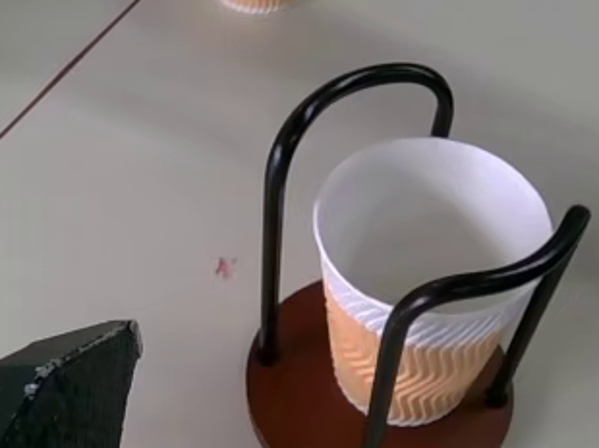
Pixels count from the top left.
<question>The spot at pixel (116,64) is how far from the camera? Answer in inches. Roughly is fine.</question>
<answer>That's 16 inches.</answer>
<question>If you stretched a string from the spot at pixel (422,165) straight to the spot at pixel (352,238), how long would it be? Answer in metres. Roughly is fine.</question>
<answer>Best guess: 0.03 metres.</answer>
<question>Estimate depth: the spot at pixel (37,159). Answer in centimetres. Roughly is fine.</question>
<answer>36 centimetres or so.</answer>
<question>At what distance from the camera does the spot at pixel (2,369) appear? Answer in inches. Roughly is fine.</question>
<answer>The depth is 3 inches.</answer>
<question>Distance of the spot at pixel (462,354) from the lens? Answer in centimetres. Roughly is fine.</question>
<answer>I'd estimate 22 centimetres.</answer>
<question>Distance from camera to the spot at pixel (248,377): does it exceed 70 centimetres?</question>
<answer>No</answer>
